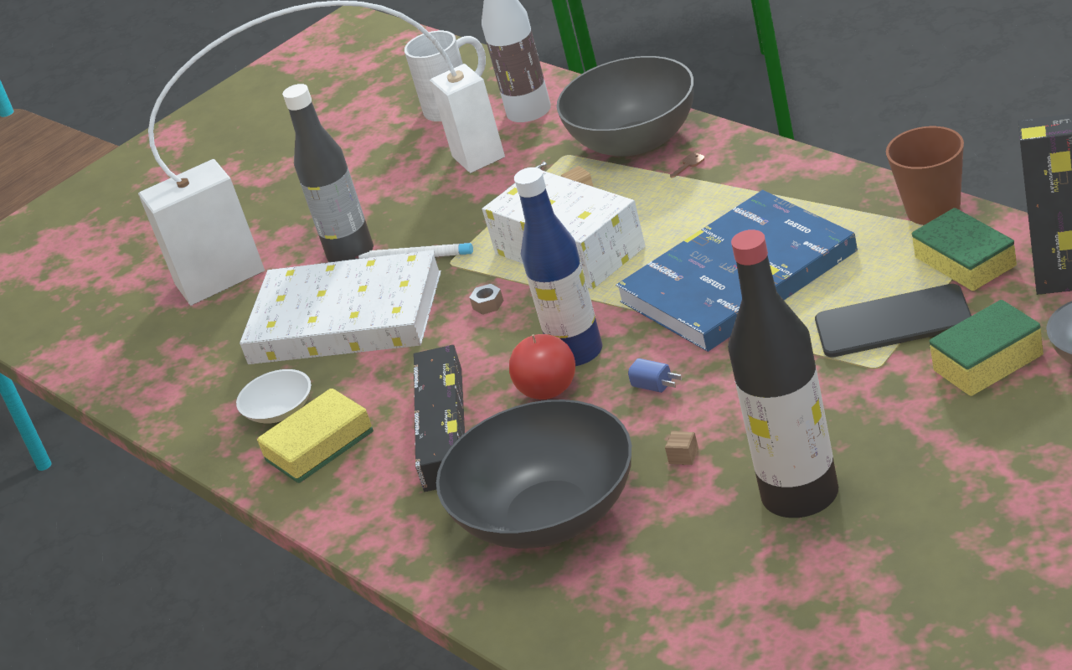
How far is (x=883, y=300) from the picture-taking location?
2207mm

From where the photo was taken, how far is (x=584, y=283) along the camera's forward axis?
2.217 m

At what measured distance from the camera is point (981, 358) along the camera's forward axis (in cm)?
204.6

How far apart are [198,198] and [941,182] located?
0.870 metres

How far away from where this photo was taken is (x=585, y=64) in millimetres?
4486

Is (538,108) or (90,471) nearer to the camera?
(538,108)

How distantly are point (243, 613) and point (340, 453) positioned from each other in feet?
4.142

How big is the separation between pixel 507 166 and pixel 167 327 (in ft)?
1.553

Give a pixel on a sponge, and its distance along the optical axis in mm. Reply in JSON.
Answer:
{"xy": [315, 435], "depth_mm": 2209}

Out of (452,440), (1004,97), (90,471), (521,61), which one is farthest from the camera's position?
(1004,97)

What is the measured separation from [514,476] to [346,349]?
34.8cm

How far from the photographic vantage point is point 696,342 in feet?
7.326

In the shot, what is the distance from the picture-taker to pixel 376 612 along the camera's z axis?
3.338 m

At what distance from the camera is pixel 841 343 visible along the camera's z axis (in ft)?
7.100

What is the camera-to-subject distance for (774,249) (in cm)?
229.9

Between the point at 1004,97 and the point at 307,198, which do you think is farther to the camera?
the point at 1004,97

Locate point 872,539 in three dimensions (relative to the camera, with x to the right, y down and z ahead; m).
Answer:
(0.314, 0.191, 1.935)

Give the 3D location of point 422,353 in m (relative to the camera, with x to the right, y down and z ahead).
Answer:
(-0.125, 0.020, 2.278)

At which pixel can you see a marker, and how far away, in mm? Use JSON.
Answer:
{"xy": [437, 252], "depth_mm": 2481}
